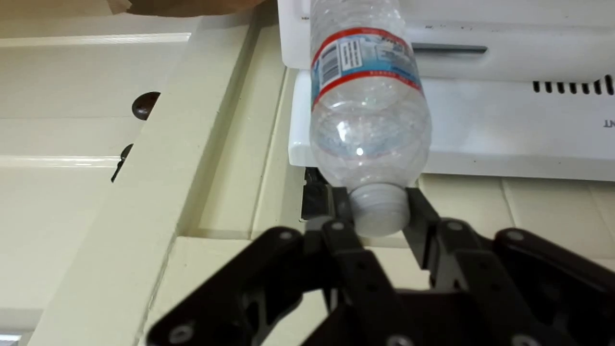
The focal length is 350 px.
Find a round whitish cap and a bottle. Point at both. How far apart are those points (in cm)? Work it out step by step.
Round whitish cap: pixel (378, 200), depth ≈ 15.5 cm
Bottle: pixel (370, 125), depth ≈ 16.7 cm
Offset across the image ≈ 3.4 cm
Depth offset = 16.7 - 15.5 = 1.2 cm
Distance = sqrt(offset across the image^2 + depth offset^2) = sqrt(3.4^2 + 1.2^2) = 3.6 cm
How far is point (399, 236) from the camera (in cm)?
33.9
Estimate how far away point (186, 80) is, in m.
0.48
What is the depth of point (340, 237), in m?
0.12
